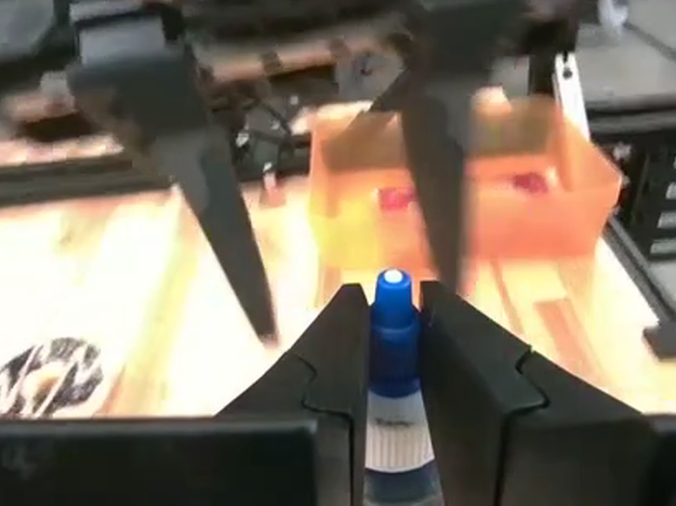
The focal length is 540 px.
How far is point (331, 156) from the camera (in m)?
0.585
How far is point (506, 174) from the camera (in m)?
0.556
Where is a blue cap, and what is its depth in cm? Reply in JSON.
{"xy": [394, 323], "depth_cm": 9.7}
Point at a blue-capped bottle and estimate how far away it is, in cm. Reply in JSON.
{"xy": [400, 462], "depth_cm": 10.0}
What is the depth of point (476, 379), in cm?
6.9
